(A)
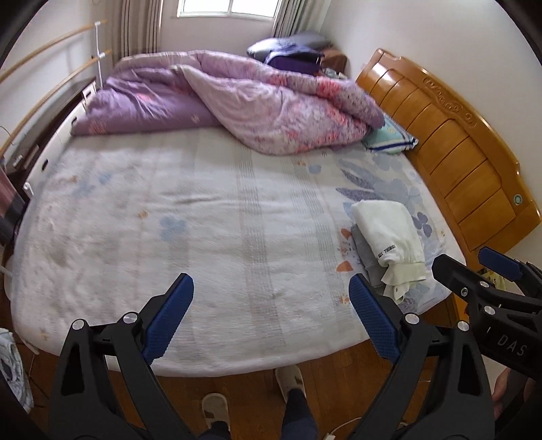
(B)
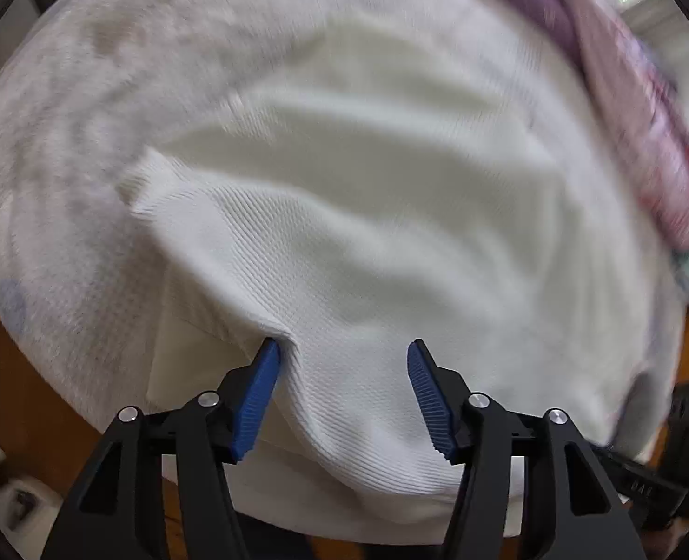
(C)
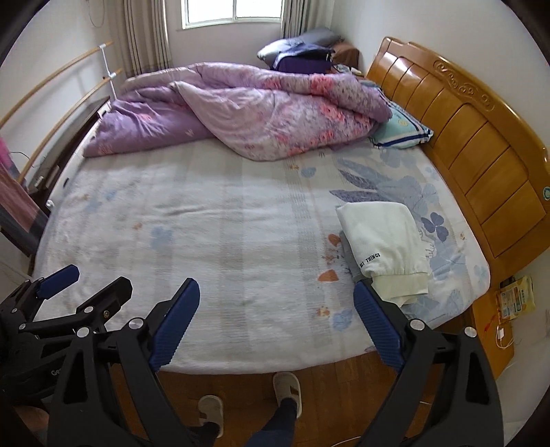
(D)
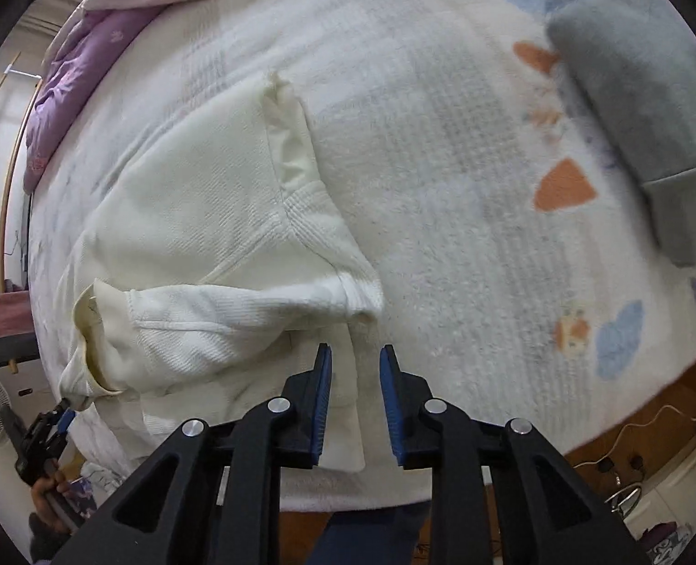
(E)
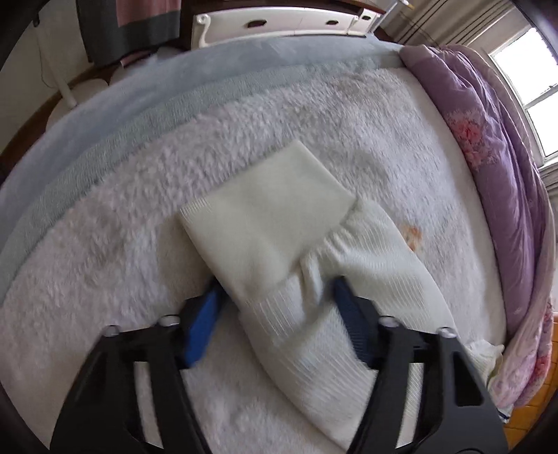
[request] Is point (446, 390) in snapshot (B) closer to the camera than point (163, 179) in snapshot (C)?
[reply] Yes.
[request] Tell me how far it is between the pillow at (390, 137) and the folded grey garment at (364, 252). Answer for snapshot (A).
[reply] 38 inches.
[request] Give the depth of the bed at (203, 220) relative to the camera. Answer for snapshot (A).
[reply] 27 inches.
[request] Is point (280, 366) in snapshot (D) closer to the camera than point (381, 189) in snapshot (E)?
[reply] Yes.
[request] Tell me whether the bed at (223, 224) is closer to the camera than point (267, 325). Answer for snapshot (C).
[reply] No.
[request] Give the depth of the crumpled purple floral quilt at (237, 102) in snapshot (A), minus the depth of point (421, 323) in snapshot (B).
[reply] 27 inches.
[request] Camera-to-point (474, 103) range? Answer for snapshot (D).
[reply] 5 inches.
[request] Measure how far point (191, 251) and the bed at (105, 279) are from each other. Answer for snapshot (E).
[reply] 3 inches.
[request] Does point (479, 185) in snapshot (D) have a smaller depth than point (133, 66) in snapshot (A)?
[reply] Yes.
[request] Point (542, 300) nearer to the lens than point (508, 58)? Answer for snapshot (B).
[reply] Yes.
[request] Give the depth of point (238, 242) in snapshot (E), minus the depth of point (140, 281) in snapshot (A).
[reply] -15 inches.
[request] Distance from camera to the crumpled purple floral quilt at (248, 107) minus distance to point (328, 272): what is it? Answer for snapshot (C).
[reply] 8 inches.
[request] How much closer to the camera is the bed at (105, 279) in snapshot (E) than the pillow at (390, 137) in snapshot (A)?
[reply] 43 inches.
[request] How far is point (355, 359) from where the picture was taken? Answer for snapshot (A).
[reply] 34 inches.
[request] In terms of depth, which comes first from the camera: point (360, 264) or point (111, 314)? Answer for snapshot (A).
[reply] Point (111, 314).
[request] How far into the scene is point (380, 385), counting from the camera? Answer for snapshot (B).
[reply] 7 inches.
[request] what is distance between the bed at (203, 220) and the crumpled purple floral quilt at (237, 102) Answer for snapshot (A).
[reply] 24 inches.
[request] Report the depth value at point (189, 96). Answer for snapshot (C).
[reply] 28 inches.
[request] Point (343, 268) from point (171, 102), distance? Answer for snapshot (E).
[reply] 8 inches.
